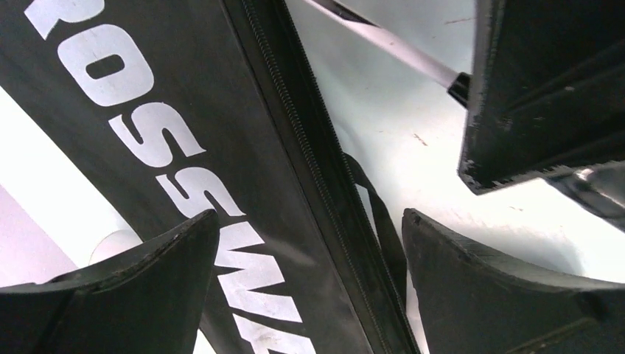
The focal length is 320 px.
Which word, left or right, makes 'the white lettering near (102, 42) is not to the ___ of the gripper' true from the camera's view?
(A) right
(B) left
A

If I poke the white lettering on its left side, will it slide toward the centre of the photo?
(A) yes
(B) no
A

